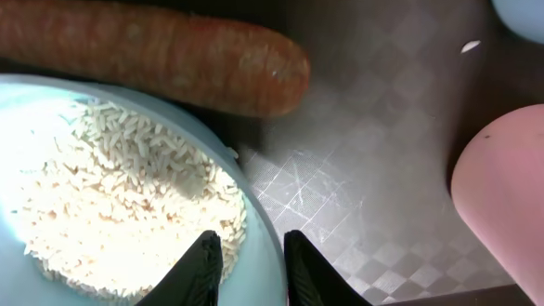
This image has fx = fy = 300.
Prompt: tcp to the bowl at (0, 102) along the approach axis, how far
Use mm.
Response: 23mm.

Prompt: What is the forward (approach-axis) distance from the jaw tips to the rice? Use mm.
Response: 23mm.

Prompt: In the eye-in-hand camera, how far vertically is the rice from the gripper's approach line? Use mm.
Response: Up by 3mm.

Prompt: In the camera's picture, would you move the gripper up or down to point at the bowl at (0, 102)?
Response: Up.

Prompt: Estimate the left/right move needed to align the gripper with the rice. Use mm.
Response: Left by 46mm.

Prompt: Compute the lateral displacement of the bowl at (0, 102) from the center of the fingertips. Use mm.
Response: Left by 81mm.

